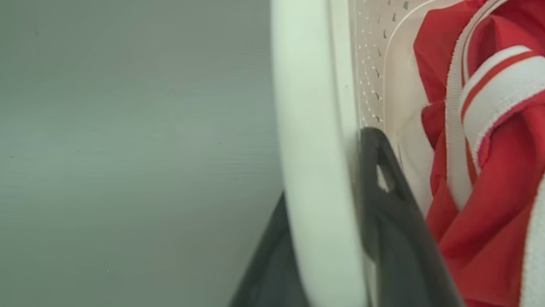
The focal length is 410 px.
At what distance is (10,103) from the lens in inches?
14.55

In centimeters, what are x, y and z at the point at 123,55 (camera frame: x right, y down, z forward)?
(-12.3, -8.2, 35.7)

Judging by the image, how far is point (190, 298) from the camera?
0.33 metres

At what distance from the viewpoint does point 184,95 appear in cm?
34.1

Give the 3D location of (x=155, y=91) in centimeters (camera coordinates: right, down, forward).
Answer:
(-9.4, -5.1, 34.8)

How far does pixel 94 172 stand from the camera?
348 millimetres

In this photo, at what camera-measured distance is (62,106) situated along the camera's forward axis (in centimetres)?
35.7

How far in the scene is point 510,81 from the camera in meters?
0.12

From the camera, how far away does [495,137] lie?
0.405 ft

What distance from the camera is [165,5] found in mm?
353

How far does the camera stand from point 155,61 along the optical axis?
1.148ft
